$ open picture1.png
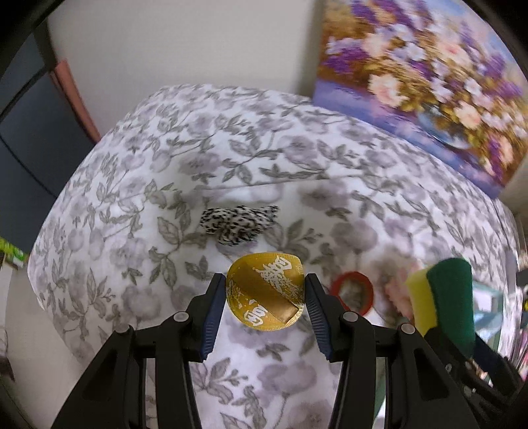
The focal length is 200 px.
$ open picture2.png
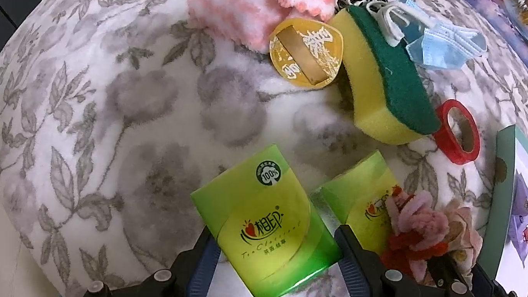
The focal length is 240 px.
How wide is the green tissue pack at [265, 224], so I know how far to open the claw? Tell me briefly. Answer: Just about 4.6 centimeters.
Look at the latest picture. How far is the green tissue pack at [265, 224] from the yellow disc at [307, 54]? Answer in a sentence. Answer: The distance is about 10.9 centimeters.
